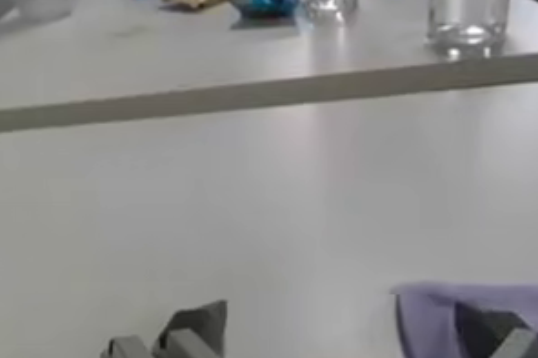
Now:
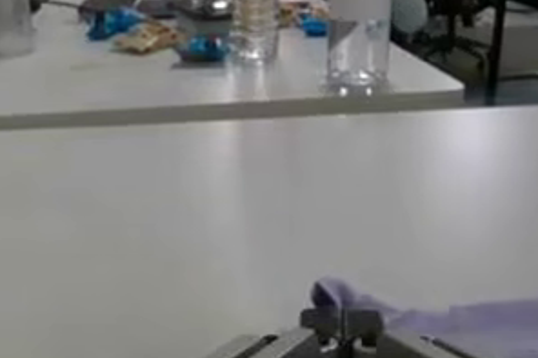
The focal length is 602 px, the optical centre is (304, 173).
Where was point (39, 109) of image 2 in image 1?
[75, 94]
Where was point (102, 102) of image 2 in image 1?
[151, 81]
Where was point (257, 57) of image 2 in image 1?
[333, 9]
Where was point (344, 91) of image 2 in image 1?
[454, 54]
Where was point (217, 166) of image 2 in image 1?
[307, 177]
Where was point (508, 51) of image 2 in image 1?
out of view
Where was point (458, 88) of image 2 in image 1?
out of view
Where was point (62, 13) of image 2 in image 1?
out of view
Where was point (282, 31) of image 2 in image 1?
out of view
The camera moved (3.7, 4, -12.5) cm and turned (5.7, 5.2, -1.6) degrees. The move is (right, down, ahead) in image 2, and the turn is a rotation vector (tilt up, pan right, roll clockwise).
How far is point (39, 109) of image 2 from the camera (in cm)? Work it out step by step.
In image 1: (75, 94)
Lens distortion: small
With the camera's turn undone = (75, 94) rotated by (-5.7, -5.2, 1.6) degrees = (14, 145)
Parallax in y = 145 - 109 = 36 px
Pixels from centre = 145 - 173 = -28 px
Depth = (focal length * move down - pixels from centre * move ahead) / parallax = (602 * 4 - (-28) * (-12.5)) / 36 = (2408 - 350) / 36 = 2058 / 36 = 57.2 cm
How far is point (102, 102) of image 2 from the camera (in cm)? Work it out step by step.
In image 1: (151, 81)
Lens distortion: small
With the camera's turn undone = (151, 81) rotated by (-5.7, -5.2, 1.6) degrees = (95, 135)
Parallax in y = 135 - 102 = 33 px
Pixels from centre = 135 - 173 = -38 px
Depth = (focal length * move down - pixels from centre * move ahead) / parallax = (602 * 4 - (-38) * (-12.5)) / 33 = (2408 - 475) / 33 = 1933 / 33 = 58.6 cm
